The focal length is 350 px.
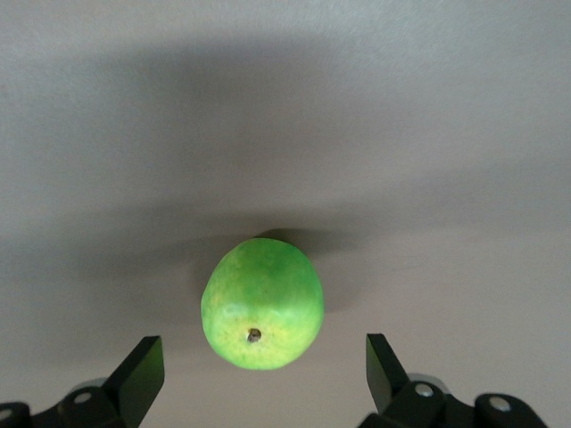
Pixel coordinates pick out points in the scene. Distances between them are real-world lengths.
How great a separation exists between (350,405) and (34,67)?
1.191ft

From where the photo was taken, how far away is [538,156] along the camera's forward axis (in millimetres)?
218

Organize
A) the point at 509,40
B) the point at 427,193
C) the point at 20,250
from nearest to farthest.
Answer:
the point at 509,40, the point at 427,193, the point at 20,250

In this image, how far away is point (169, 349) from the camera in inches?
11.78

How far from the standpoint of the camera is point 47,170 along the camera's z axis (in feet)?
0.748

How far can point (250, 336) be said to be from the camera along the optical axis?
20.5 cm

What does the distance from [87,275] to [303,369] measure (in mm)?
197

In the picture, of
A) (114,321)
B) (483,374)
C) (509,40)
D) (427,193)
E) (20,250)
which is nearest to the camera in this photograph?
(509,40)

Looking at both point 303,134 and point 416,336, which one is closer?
point 303,134

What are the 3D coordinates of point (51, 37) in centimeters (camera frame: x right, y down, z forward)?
(-13.3, -10.1, 19.3)

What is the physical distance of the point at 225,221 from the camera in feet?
0.798

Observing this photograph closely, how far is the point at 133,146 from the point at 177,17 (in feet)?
0.269

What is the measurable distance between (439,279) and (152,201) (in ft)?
0.716

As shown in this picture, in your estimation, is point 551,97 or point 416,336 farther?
point 416,336

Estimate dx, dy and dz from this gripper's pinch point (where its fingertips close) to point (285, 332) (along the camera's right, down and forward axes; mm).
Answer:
(10, 9, 38)

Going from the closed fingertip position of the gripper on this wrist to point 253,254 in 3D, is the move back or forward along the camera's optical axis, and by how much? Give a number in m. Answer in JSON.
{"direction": "forward", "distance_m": 0.057}

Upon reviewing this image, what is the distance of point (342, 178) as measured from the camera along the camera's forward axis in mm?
228

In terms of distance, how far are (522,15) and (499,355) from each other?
261 mm

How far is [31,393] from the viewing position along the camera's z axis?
0.328m

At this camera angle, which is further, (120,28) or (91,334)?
(91,334)

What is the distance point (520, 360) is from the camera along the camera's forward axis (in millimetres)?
299

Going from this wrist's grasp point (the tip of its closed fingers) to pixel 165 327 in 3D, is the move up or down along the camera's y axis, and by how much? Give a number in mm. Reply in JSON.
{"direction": "down", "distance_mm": 34}

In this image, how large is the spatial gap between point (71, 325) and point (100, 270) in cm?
6.9

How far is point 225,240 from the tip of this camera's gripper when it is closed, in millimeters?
102

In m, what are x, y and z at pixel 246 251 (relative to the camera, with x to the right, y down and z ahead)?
(-0.027, 0.023, 0.225)

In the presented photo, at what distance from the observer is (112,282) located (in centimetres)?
26.8

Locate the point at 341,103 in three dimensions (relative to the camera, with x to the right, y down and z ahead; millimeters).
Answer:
(32, -67, 206)
